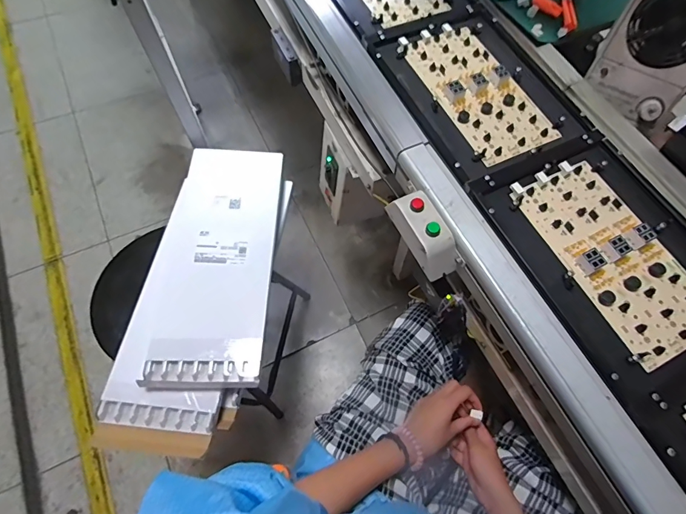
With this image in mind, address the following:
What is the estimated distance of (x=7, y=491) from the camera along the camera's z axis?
1.107 metres

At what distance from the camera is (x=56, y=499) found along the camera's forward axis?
1107mm

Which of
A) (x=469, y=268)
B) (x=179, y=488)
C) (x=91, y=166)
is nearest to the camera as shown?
(x=179, y=488)

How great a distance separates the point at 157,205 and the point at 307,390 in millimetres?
871

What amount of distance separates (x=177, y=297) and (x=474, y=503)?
59.2 centimetres

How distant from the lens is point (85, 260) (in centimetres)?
137.3

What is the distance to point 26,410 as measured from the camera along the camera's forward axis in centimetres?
119.3

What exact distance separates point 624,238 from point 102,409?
827mm

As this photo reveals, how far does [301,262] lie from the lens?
4.353 feet

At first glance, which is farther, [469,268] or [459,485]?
[459,485]

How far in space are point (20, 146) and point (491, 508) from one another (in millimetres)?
1945

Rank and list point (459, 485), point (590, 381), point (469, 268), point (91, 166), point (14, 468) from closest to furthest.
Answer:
point (590, 381), point (469, 268), point (459, 485), point (14, 468), point (91, 166)

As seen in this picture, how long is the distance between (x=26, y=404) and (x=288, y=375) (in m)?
0.739

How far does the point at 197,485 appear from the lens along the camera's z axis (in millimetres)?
358

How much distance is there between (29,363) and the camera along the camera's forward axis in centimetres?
124.9

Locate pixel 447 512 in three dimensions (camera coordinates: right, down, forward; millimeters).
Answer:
(157, 380, 572)

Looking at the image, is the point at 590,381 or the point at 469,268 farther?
the point at 469,268

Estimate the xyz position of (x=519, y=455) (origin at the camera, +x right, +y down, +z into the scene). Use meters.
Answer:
(0.277, 0.309, 0.590)

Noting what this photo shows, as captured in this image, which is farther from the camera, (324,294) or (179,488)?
(324,294)

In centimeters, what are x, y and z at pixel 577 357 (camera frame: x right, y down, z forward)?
(25.8, 11.0, 41.0)

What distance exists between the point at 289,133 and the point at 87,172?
29.47 inches

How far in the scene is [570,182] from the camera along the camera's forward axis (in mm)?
514

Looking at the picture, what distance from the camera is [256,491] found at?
0.358 meters
